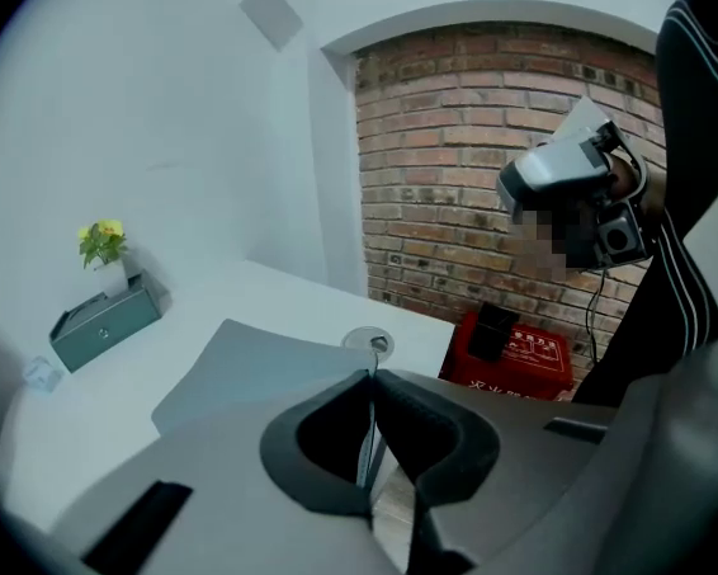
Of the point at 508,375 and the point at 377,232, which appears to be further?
the point at 377,232

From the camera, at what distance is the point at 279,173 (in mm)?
449

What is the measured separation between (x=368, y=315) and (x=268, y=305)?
18.0 centimetres

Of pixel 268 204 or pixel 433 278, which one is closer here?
pixel 268 204

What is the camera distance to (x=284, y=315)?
29.5 centimetres

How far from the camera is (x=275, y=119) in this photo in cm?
37.8

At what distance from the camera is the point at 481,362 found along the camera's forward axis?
0.43 metres

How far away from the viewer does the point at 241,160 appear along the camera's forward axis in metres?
0.38

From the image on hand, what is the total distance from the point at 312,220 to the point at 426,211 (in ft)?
1.18

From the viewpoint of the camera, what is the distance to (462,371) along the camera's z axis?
0.48 metres

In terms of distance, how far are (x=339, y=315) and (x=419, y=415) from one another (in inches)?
8.79

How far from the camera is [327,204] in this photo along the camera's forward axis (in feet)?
1.92

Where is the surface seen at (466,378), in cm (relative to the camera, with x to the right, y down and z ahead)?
(30.8, 27.0, 48.4)

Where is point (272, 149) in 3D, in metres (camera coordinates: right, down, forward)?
(-0.233, -0.361, 0.411)

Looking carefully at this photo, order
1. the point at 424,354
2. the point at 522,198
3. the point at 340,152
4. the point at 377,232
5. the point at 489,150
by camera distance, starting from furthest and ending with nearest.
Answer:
the point at 377,232, the point at 340,152, the point at 489,150, the point at 424,354, the point at 522,198

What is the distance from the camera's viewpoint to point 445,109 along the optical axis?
0.38m

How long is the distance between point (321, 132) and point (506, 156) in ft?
1.73

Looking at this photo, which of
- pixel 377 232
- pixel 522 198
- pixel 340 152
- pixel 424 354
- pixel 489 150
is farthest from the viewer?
pixel 377 232

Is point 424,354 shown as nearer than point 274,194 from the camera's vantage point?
Yes

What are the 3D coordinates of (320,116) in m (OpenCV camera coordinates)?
(-0.120, -0.502, 0.439)

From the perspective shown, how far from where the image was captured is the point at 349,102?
0.48 metres

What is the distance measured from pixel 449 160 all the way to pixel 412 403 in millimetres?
597

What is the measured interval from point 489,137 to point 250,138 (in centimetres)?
61.8
